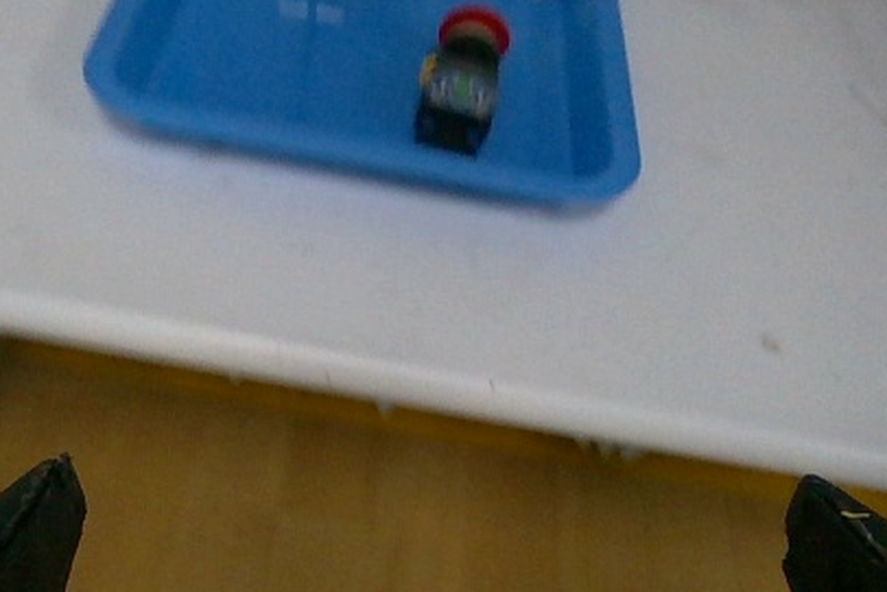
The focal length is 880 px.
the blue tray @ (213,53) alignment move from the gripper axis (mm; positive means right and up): (-76, -54)
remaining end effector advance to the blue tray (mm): 378
